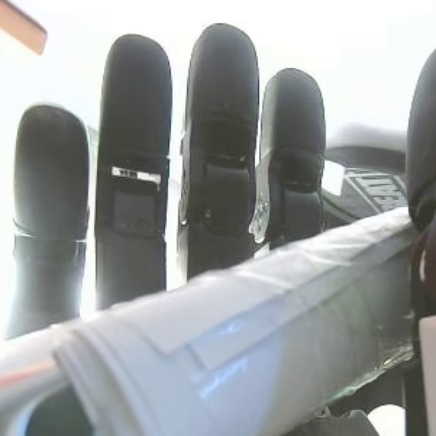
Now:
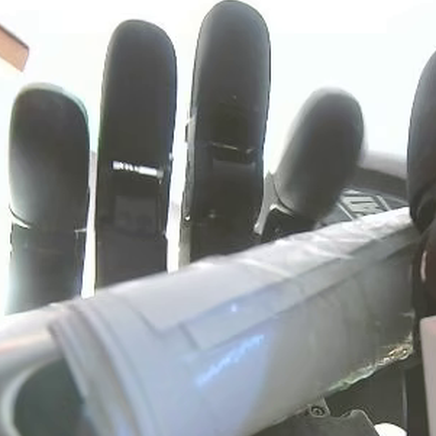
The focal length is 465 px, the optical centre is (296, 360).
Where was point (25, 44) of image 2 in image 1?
[43, 28]
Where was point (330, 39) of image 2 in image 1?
[351, 12]
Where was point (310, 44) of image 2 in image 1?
[330, 17]
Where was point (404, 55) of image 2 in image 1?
[427, 27]
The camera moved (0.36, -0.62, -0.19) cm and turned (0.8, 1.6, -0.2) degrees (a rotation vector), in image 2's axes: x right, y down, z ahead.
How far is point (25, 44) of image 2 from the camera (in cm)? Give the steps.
Match in image 1: (43, 28)
Lens distortion: too large to triangulate
Depth by eye ≈ 24.2 cm
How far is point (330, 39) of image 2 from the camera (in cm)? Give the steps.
Match in image 1: (351, 12)
Lens distortion: too large to triangulate
Depth by eye ≈ 18.6 cm
